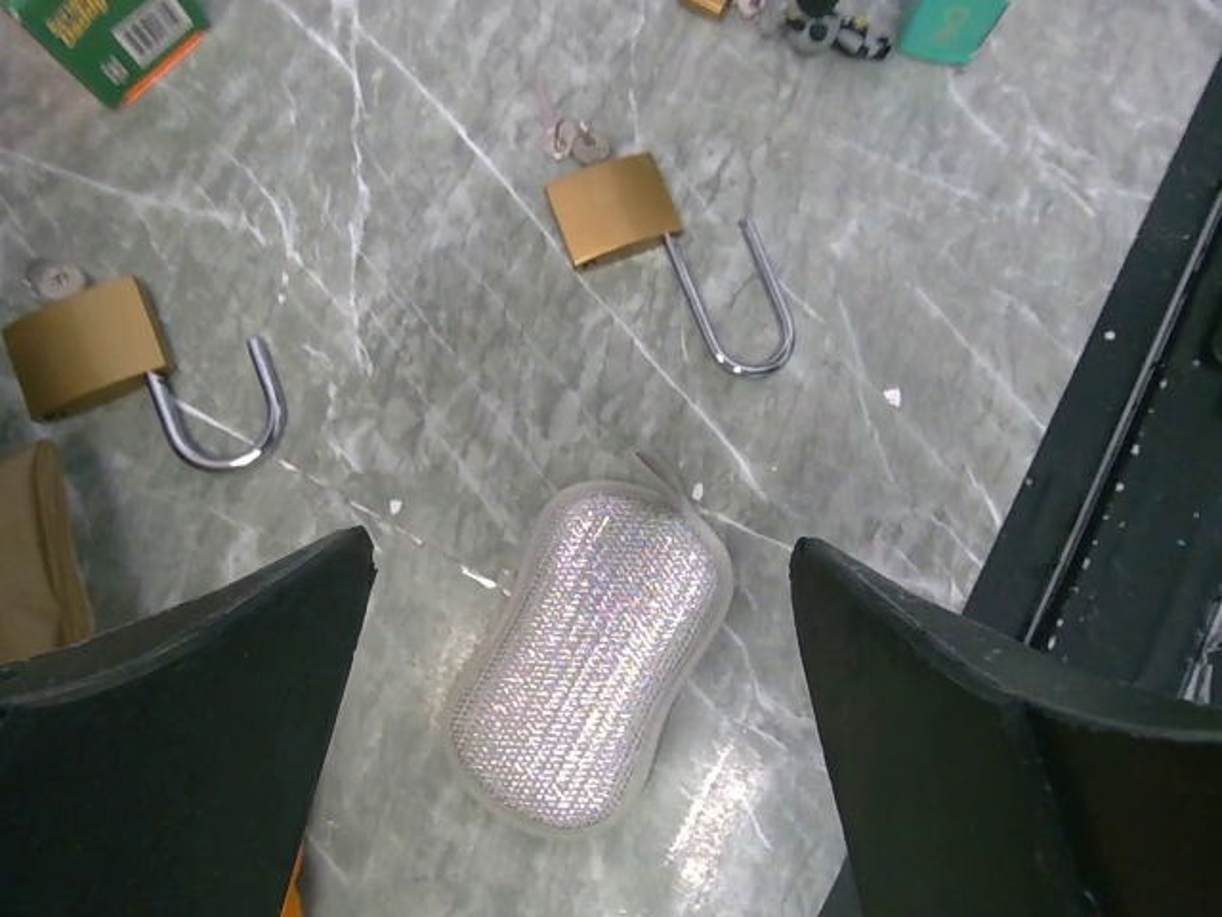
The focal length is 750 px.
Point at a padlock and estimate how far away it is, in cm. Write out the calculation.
Position in the image: (90, 344)
Edges: (66, 299), (107, 399)
Size in the image = √((107 - 66)² + (399 - 299)²) = 108 px
Real size ≈ 5.3 cm
Distance from the camera = focal length × real size / size in the image = 750 × 5.3 / 108 = 36.8 cm
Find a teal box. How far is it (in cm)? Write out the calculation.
Position in the image: (940, 29)
Edges: (902, 32), (991, 32)
Size in the image = 991 - 902 = 89 px
Real size ≈ 4.3 cm
Distance from the camera = focal length × real size / size in the image = 750 × 4.3 / 89 = 36.2 cm
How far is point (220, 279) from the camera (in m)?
0.372
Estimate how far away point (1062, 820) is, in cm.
6.0
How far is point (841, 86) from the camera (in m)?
0.392
